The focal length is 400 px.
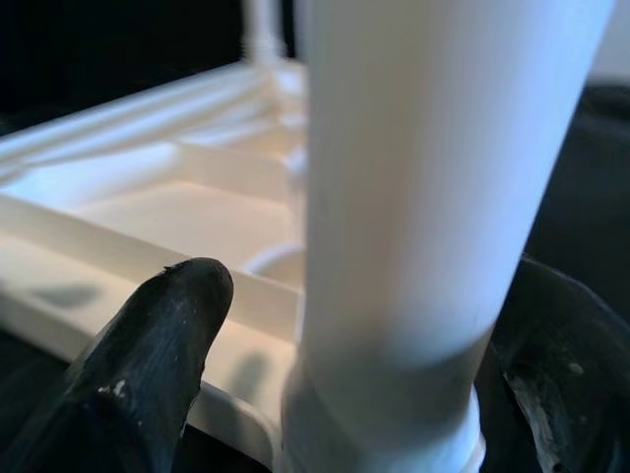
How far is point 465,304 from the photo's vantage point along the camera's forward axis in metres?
0.064

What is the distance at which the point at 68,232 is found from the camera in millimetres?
206

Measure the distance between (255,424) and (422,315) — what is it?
7.8cm

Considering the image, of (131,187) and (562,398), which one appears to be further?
(131,187)

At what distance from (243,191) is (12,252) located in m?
0.135

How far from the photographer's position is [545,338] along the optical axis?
0.067 metres

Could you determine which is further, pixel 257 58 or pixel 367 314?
pixel 257 58

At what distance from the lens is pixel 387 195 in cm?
5.6

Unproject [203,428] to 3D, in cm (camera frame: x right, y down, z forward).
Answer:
(-3.8, 6.7, 13.5)

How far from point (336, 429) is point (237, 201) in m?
0.207

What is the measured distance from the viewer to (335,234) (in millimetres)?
64

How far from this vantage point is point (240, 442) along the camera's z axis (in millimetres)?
126

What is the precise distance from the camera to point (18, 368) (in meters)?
0.169

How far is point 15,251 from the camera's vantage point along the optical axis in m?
0.209

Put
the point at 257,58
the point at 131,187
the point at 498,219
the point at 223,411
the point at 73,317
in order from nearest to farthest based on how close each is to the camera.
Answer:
the point at 498,219, the point at 223,411, the point at 73,317, the point at 131,187, the point at 257,58

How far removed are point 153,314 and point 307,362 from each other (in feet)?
0.104

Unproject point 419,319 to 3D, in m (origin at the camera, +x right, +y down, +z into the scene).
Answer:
(0.017, 0.014, 0.063)

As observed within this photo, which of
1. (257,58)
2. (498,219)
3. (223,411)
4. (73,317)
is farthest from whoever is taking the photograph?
(257,58)

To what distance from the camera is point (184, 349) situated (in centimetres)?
7.1

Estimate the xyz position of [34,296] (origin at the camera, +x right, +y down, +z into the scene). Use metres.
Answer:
(-0.127, 0.029, 0.180)

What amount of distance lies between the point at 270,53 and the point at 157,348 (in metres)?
0.542

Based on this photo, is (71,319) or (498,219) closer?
(498,219)

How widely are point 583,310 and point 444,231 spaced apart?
31 mm
